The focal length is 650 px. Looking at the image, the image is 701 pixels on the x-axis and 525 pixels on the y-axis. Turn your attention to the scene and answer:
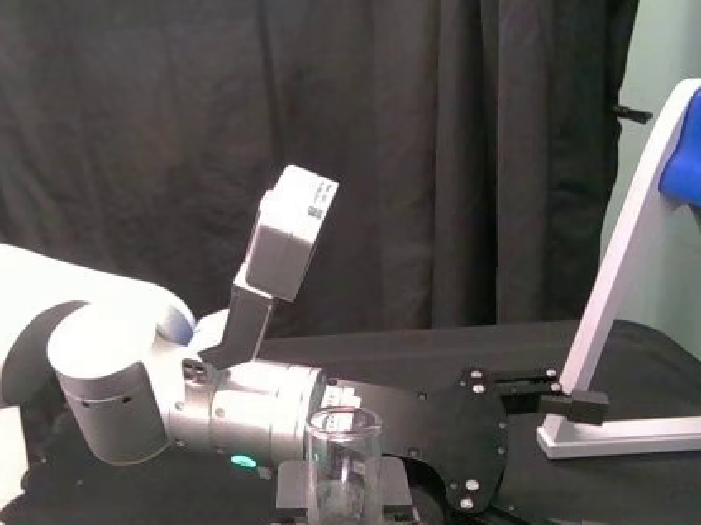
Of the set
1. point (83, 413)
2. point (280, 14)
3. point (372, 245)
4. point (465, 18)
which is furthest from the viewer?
point (372, 245)

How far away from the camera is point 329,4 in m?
1.06

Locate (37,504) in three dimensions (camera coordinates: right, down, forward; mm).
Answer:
(-232, 180, 467)

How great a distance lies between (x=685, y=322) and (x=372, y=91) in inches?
27.04

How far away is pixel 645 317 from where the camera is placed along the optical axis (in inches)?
52.01

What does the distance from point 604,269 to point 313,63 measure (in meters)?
0.75

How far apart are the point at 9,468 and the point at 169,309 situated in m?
1.65

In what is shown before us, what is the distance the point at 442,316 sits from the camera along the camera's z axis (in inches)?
41.05

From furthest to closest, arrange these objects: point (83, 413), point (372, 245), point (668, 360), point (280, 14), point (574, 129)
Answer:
point (372, 245) > point (280, 14) > point (574, 129) > point (668, 360) > point (83, 413)

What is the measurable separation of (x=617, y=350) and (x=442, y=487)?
16.75 inches

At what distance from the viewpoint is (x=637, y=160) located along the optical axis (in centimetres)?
120.3

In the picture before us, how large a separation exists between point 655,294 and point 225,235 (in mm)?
826

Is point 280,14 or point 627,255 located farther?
point 280,14

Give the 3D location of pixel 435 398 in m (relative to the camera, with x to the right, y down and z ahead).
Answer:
(0.044, 0.072, 0.347)

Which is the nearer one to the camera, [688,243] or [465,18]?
[465,18]

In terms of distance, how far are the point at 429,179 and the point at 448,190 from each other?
8.5 cm

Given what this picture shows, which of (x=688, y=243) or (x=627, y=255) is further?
(x=688, y=243)

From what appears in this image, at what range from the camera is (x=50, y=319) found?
0.38 m

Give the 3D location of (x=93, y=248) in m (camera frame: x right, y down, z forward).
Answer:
(-0.509, -0.028, 1.254)

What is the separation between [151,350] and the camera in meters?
0.34

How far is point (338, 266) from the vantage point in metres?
1.20

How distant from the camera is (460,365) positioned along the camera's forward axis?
644mm

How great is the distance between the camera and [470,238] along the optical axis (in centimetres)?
98.7
